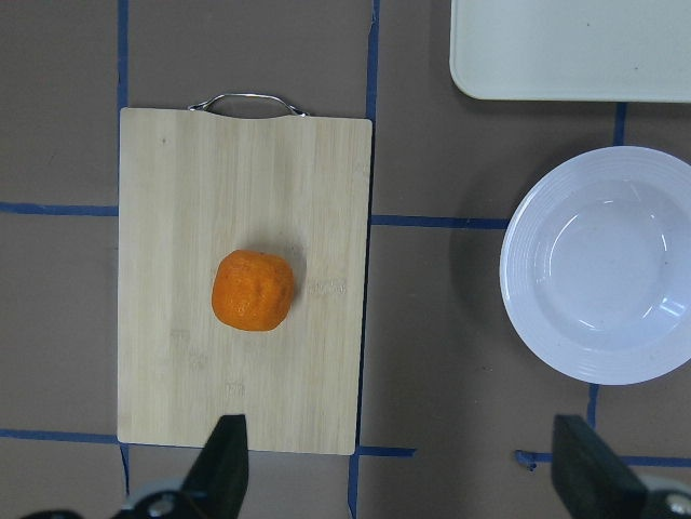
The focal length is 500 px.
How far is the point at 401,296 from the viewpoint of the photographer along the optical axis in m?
0.502

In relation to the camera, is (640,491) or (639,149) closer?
(640,491)

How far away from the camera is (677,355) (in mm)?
476

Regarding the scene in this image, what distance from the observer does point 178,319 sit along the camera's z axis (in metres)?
0.498

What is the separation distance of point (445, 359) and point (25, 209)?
0.447 m

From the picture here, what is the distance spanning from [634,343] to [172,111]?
499 mm

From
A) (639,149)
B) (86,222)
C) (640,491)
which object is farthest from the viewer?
(86,222)

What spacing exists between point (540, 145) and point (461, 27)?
0.135 m

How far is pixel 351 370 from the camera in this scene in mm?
501

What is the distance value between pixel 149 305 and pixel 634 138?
50.2cm

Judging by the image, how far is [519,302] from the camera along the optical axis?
0.469 meters

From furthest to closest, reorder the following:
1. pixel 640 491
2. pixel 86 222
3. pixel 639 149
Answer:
pixel 86 222, pixel 639 149, pixel 640 491

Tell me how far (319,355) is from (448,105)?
275 millimetres

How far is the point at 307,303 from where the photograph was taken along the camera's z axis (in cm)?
49.5

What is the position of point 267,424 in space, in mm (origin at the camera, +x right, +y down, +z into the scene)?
(-82, 164, 505)

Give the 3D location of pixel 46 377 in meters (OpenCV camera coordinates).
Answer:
(-0.311, 0.120, 0.515)

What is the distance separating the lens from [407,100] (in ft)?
1.583

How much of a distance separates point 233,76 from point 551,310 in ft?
1.249

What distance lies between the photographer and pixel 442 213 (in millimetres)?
494

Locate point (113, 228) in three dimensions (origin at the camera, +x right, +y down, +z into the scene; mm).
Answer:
(-233, -33, 499)

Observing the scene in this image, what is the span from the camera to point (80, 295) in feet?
1.661
